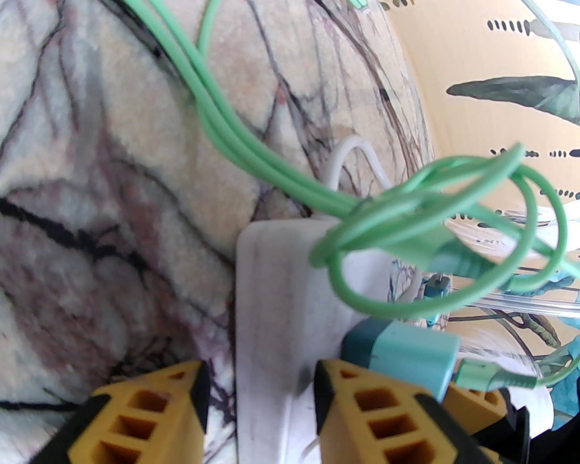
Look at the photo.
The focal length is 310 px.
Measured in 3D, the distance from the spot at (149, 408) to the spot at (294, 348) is 4.8 centimetres.
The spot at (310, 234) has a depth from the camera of 8.8 centimetres.
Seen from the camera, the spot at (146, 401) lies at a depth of 6.9 centimetres.
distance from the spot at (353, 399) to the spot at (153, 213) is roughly 7.3 centimetres
